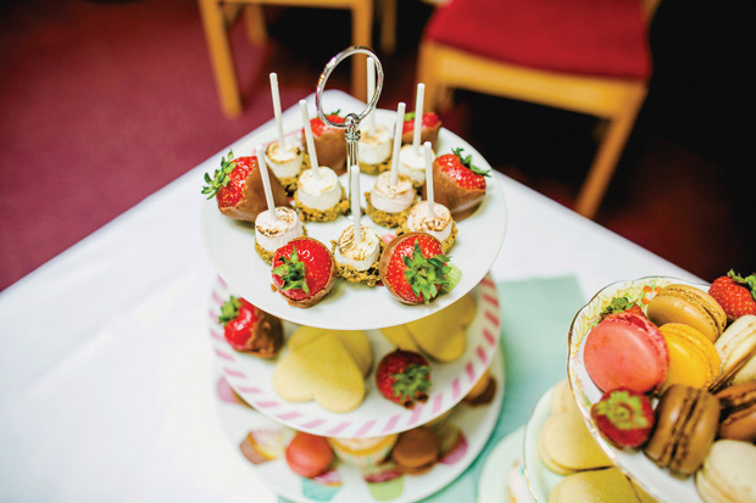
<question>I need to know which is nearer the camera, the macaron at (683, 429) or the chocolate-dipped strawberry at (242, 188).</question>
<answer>The macaron.</answer>
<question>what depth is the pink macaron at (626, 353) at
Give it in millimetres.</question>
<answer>About 311 millimetres.</answer>
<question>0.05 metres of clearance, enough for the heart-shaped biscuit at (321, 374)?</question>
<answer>Nope.</answer>
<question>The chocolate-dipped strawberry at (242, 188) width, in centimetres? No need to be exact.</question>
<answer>About 4 centimetres.</answer>
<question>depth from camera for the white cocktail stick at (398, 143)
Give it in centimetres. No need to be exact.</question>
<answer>About 40 centimetres.</answer>
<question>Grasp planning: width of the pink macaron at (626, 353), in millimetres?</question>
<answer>About 42 millimetres.</answer>
